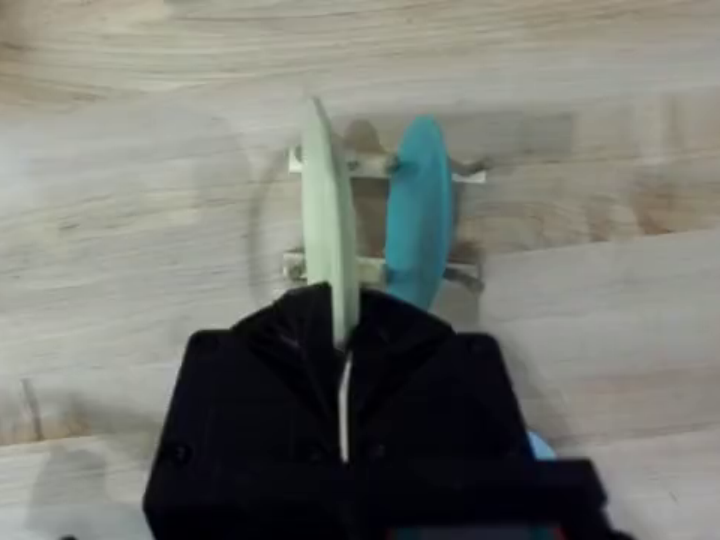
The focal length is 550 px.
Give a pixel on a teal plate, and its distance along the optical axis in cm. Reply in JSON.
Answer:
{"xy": [419, 225], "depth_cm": 29.0}

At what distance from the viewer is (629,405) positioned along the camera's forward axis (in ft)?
1.247

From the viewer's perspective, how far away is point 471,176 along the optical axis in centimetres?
35.3

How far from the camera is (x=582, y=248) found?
1.218 feet

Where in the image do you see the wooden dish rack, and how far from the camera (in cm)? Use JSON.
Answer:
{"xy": [368, 165], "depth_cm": 34.7}

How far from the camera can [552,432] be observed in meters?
0.381

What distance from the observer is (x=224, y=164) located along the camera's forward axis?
1.196 ft

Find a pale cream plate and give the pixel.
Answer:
(327,225)

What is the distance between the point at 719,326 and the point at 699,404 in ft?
0.178

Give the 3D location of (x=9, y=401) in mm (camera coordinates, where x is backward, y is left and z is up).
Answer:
(-376, 246, -92)

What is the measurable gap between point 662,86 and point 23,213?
0.435 meters

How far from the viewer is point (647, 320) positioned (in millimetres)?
375

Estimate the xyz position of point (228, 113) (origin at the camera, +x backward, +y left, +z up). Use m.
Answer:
(-0.362, 0.088, 0.105)

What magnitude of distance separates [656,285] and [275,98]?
0.283 metres

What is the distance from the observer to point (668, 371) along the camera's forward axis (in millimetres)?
378

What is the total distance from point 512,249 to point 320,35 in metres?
0.191

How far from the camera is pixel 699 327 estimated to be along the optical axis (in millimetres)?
376
